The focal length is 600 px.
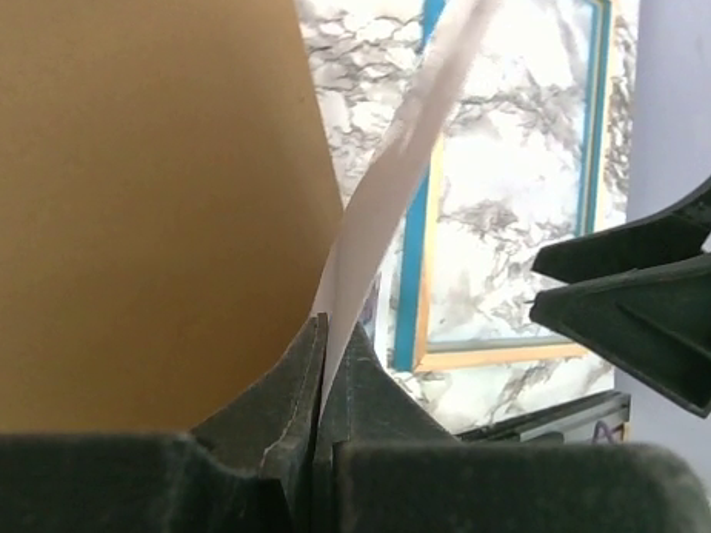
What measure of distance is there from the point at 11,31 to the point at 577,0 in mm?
616

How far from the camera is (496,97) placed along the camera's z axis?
1.887 ft

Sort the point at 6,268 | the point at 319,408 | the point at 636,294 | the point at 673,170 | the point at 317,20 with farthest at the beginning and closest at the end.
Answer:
the point at 673,170 > the point at 317,20 > the point at 6,268 > the point at 636,294 > the point at 319,408

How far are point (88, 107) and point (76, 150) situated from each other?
2.3 cm

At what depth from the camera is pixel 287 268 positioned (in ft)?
1.31

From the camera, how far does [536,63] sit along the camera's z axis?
0.63m

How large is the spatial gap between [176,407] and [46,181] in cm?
14.3

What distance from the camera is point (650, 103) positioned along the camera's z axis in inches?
32.65

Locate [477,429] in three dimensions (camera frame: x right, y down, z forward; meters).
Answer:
(0.119, 0.158, 0.588)

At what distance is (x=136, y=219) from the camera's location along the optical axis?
0.33 meters

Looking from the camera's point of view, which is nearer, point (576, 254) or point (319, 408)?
point (319, 408)

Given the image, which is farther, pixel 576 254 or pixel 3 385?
pixel 576 254

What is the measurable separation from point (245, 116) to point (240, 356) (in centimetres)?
14.9

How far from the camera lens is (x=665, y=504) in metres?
0.03

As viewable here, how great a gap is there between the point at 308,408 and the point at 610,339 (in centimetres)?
20.6

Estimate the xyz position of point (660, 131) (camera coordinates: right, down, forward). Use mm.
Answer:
(421, -186, 819)

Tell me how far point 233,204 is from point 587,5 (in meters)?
0.56

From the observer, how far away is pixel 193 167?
347mm

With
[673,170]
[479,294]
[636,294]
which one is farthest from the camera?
[673,170]

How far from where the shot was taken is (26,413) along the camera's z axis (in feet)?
0.96

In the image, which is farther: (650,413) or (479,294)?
(650,413)

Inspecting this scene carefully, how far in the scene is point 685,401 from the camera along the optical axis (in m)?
0.25

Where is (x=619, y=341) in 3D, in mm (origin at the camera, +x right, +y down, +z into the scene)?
(113, 32, 257)
